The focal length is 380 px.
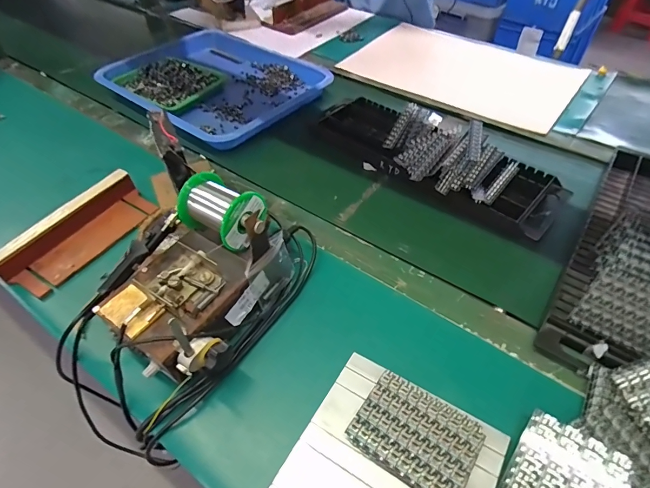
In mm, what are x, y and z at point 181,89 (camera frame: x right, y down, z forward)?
(-310, -334, 866)

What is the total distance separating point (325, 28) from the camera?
1090mm

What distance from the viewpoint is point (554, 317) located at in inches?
17.01

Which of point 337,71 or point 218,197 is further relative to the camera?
point 337,71

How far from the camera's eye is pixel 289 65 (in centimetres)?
92.5

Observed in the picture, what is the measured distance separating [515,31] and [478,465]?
248.7 centimetres

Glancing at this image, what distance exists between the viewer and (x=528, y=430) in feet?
1.168

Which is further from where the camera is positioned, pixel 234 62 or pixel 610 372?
pixel 234 62

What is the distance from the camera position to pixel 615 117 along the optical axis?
760 mm

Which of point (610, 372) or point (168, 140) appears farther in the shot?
point (168, 140)

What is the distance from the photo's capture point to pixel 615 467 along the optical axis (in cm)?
31.9

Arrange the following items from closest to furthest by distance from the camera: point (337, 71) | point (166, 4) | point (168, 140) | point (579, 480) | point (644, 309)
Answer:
point (579, 480), point (644, 309), point (168, 140), point (337, 71), point (166, 4)

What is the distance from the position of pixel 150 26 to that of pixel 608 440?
153.0 cm

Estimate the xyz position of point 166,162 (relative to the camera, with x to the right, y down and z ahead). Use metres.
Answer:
(-0.206, -0.105, 0.515)

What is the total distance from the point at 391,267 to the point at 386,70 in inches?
23.51

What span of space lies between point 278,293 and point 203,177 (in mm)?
166

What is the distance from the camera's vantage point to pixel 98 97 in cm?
90.3

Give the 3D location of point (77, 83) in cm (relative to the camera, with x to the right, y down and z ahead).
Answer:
(-58.8, -38.1, 95.7)

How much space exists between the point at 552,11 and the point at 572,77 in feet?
5.120

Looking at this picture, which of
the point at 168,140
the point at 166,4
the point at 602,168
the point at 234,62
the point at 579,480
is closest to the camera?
the point at 579,480

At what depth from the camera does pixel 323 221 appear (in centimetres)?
58.8

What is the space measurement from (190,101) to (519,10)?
209.0 cm

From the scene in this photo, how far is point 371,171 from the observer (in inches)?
26.81
